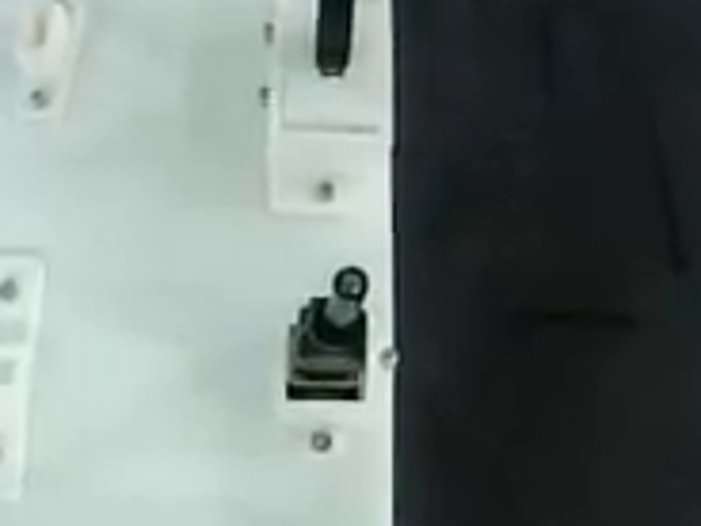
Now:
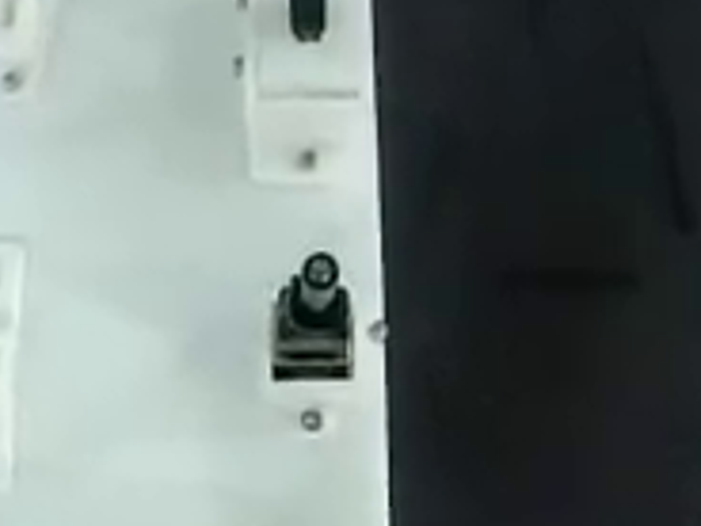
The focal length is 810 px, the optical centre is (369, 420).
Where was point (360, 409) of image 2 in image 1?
[368, 432]
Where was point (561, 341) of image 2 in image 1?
[562, 375]
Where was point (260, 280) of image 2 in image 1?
[276, 305]
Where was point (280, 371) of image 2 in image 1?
[293, 391]
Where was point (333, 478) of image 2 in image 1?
[341, 496]
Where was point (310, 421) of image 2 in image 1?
[320, 442]
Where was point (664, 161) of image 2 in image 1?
[663, 207]
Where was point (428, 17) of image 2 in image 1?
[442, 60]
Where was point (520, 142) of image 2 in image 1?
[526, 184]
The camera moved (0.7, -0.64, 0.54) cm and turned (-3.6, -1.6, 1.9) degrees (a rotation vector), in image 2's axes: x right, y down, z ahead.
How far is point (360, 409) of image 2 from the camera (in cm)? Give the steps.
Same point in image 1: (368, 432)
Lens distortion: small
With the camera's turn undone = (368, 432) rotated by (3.6, 1.6, -1.9) degrees = (390, 381)
Shift in x = 390 - 360 = 30 px
Pixels from centre = 390 - 369 = 21 px
Depth = (focal length * move right - pixels from centre * move ahead) / shift = (810 * 0.7 - 21 * 0.54) / 30 = (567 - 11.34) / 30 = 555.66 / 30 = 18.5 cm
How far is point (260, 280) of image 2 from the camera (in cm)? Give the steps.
Same point in image 1: (276, 305)
Lens distortion: small
With the camera's turn undone = (276, 305) rotated by (3.6, 1.6, -1.9) degrees = (293, 256)
Shift in x = 293 - 260 = 33 px
Pixels from centre = 293 - 369 = -76 px
Depth = (focal length * move right - pixels from centre * move ahead) / shift = (810 * 0.7 - (-76) * 0.54) / 33 = (567 - (-41.04)) / 33 = 608.04 / 33 = 18.4 cm
